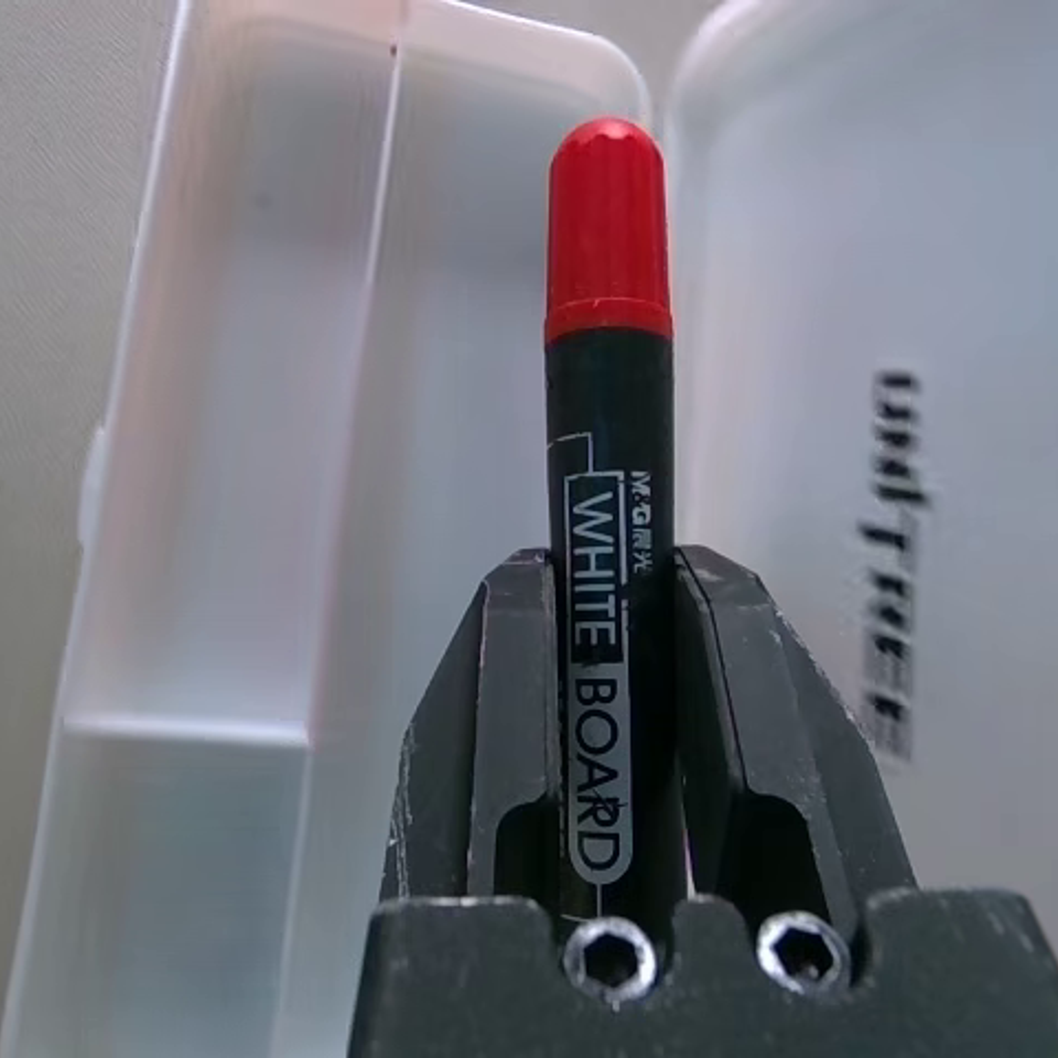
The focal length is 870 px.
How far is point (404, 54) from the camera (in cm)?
16.5
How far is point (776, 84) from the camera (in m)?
0.147
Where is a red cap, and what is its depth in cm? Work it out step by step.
Location: (609, 281)
Edge pixels: (600, 120), (608, 325)
Size in pixels = sqrt((608 - 600)^2 + (325 - 120)^2) = 205 px
True size: about 2.6 cm
Distance = focal length * true size / size in pixels = 870 * 2.6 / 205 = 11.0 cm
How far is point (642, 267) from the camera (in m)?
0.106
